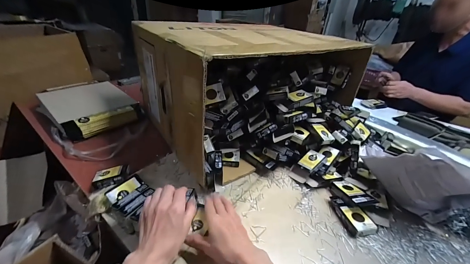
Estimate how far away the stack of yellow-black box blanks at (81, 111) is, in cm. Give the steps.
Endpoints: (50, 120), (138, 101)
Physical size: about 31.8 cm
Size in the image = sqrt((138 - 50)^2 + (120 - 101)^2) = 90 px
Focal length: about 210 px
Distance from the camera = focal length * physical size / size in the image = 210 * 31.8 / 90 = 74.2 cm
